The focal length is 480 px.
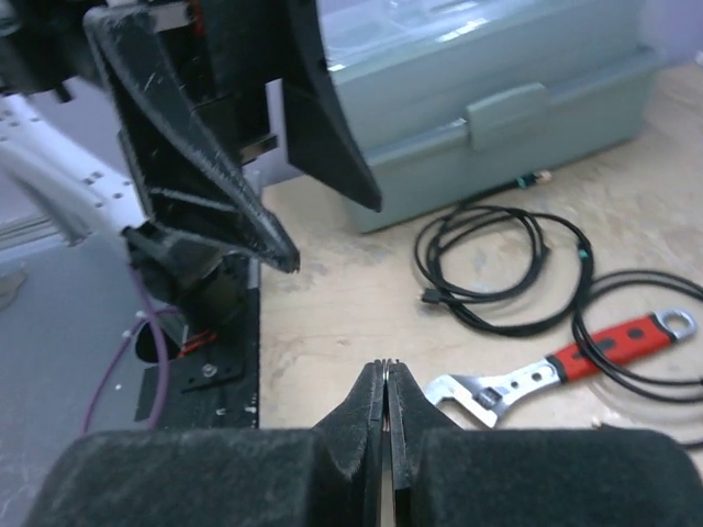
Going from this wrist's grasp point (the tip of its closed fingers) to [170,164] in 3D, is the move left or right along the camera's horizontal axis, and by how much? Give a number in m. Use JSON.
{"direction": "left", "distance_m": 0.095}

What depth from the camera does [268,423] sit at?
459 mm

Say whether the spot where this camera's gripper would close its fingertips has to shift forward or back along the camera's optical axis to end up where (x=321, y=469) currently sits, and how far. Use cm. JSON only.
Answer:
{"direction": "back", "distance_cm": 10.9}

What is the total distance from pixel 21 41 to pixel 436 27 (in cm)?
35.9

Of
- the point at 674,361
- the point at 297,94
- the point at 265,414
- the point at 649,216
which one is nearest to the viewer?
the point at 297,94

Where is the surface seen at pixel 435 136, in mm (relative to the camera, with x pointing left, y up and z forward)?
(-93, 139, 520)

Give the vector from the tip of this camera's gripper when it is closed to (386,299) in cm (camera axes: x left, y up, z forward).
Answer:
(-2.8, -1.1, 37.9)

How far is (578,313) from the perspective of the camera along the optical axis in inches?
16.70

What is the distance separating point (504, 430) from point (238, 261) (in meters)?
0.605

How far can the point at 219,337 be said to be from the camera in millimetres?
542

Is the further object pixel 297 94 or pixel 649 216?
pixel 649 216

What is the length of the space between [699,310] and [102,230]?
56.7 cm

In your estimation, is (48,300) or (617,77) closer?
(617,77)

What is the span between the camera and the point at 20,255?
0.800 meters

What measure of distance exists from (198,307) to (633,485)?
52.3 cm

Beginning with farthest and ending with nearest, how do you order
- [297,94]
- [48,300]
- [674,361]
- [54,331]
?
[48,300]
[54,331]
[674,361]
[297,94]

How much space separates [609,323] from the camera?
425 millimetres

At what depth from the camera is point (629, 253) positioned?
47.5 centimetres

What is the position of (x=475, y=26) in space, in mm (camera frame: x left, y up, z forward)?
(-126, 240, 475)

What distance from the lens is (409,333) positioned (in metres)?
0.485

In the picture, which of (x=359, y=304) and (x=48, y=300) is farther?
(x=48, y=300)

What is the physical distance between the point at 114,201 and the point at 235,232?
0.976 ft

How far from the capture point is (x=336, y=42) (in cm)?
51.9

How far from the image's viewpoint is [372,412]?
0.300ft

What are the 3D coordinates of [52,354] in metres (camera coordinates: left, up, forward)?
(0.362, -0.110, 0.607)

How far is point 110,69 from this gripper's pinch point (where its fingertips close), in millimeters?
159

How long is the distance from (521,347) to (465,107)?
10.40 inches
